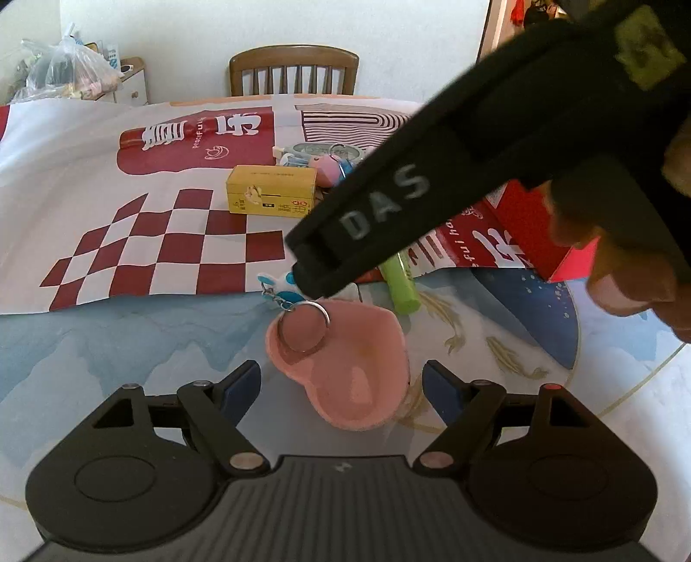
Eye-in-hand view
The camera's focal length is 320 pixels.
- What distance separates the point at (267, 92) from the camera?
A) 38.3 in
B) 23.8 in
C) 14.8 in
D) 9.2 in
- A) 38.3 in
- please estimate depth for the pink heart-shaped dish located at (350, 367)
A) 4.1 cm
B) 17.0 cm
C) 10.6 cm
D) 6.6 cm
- B) 17.0 cm
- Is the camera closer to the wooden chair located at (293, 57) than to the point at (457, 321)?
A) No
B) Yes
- A) No
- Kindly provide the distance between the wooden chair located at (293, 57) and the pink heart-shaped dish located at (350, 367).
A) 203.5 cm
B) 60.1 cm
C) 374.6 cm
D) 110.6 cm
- D) 110.6 cm
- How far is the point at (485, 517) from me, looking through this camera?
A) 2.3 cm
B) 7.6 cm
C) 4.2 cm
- C) 4.2 cm
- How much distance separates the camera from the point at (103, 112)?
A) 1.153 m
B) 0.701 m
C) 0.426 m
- C) 0.426 m
